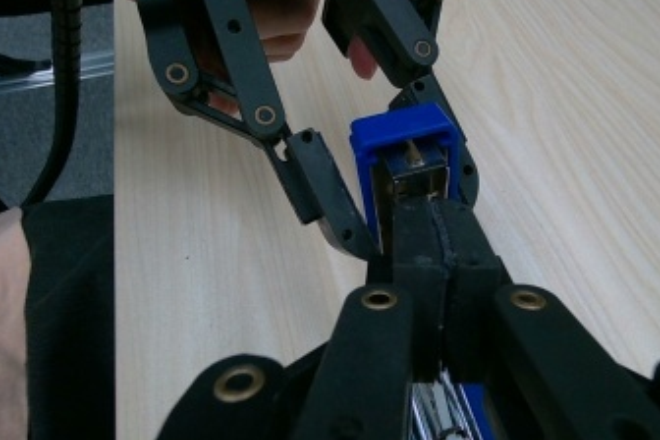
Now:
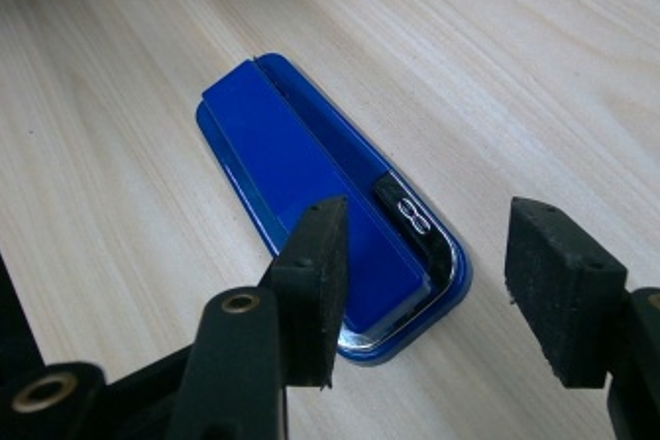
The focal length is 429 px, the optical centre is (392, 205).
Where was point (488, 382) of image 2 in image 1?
out of view
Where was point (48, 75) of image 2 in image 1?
[220, 203]
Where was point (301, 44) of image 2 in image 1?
hidden
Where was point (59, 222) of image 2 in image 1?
[183, 366]
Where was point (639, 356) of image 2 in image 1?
on the gripper
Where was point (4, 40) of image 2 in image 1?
[193, 150]
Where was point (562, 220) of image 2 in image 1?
on the gripper
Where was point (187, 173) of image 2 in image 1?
hidden
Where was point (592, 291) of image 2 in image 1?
on the gripper
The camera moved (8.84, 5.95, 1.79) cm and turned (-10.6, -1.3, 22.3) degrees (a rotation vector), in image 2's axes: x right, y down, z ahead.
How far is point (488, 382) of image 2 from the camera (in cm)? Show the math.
In image 1: out of view, so can't triangulate
Depth ≈ 14.4 cm
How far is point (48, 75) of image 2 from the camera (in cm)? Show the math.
In image 1: (220, 203)
Lens distortion: small
Without the rotation = (220, 203) rotated by (10.6, 1.3, -22.3) degrees = (227, 189)
Parallax in x = 227 - 48 = 179 px
Pixels from centre = 227 - 392 = -165 px
Depth = (focal length × move right - pixels from centre × move ahead) / parallax = (429 × 8.84 - (-165) × 1.79) / 179 = (3792.36 - (-295.35)) / 179 = 4087.71 / 179 = 22.8 cm
